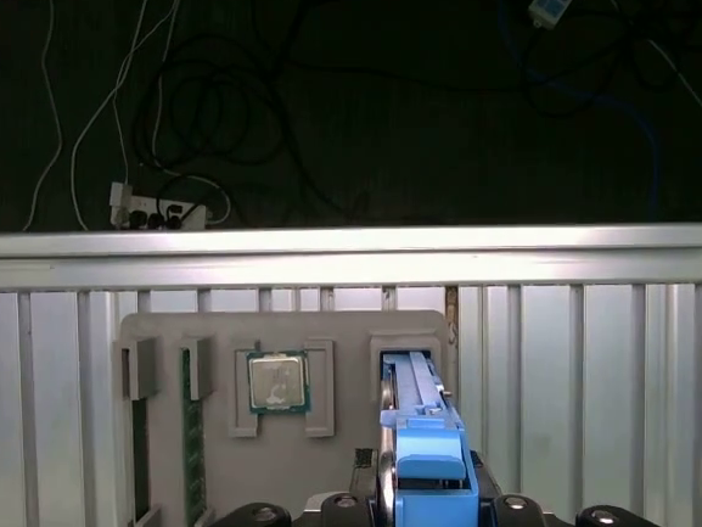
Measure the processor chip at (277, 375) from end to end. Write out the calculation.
Physical span ≈ 3.6 cm
Edges: (277, 353), (279, 412)
Apparent span = √((279 - 277)² + (412 - 353)²) = 59 px
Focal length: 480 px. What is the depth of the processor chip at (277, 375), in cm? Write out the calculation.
Distance from the camera = focal length × physical span / apparent span = 480 × 3.6 / 59 = 29.3 cm
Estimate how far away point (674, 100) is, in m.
1.12
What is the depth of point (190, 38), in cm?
112.2
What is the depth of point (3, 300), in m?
0.31
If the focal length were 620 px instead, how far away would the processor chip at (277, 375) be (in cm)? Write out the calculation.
Distance from the camera = focal length × physical span / apparent span = 620 × 3.6 / 59 = 37.8 cm
